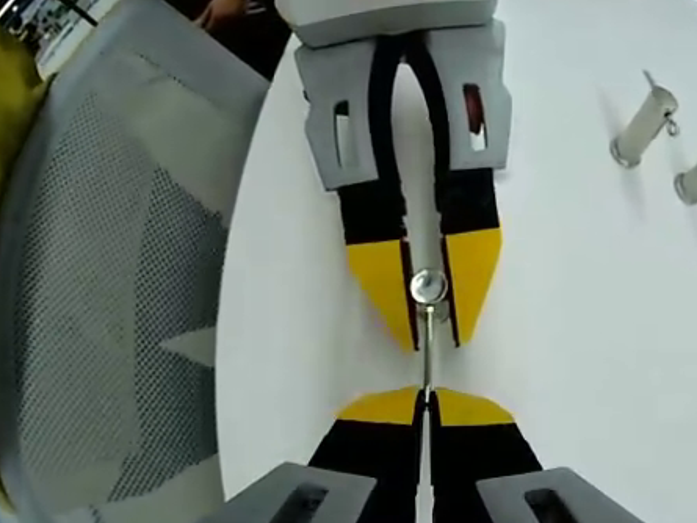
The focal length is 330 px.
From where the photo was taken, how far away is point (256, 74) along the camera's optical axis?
0.263 meters

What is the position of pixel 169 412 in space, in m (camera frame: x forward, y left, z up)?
(0.230, 0.157, -0.126)

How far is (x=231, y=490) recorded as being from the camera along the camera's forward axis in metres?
0.175

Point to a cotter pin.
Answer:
(428, 343)

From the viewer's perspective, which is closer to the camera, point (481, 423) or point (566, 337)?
point (481, 423)

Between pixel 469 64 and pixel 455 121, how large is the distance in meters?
0.024

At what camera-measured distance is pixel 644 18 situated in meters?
0.185

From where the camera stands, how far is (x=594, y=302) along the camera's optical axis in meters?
0.147

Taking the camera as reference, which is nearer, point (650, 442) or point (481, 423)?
point (481, 423)

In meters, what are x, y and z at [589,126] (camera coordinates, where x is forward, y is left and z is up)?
(0.175, -0.168, 0.097)

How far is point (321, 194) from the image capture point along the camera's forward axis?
214 millimetres

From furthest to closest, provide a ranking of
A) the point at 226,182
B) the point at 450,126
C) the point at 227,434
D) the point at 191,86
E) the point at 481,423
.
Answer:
the point at 226,182 > the point at 191,86 > the point at 227,434 > the point at 450,126 > the point at 481,423

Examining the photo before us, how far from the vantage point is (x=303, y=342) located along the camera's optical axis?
18.9 centimetres

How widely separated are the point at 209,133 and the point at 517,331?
266 millimetres

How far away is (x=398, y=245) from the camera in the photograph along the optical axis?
11.8 cm

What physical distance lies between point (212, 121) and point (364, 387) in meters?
0.231

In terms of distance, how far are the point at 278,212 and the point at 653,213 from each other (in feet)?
0.838

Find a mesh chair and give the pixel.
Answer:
(104,271)

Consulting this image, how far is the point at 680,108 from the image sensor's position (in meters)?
0.153
